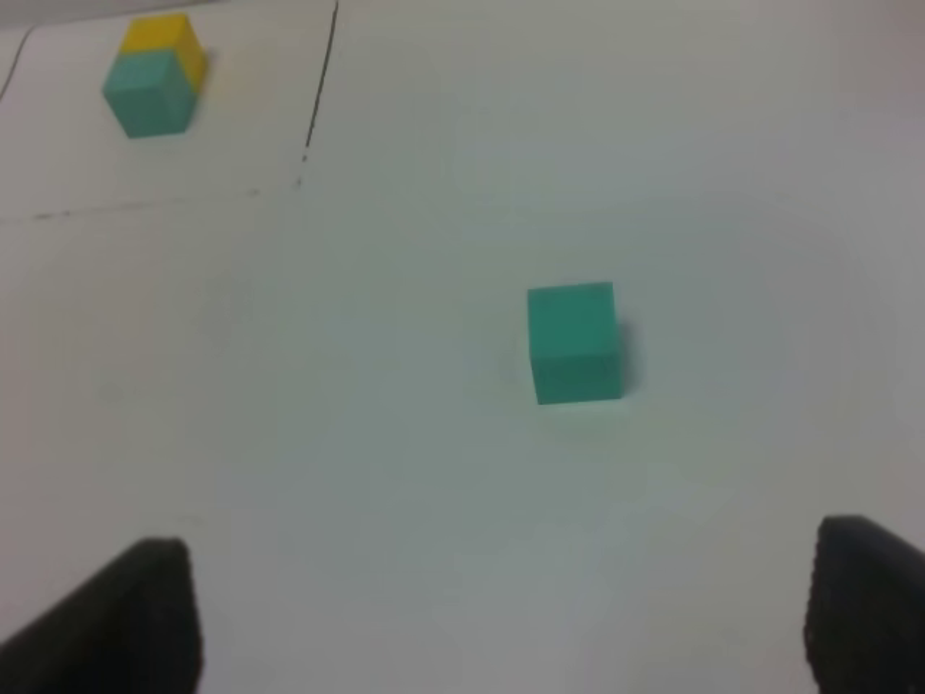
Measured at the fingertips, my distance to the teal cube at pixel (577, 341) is 10.9 in.
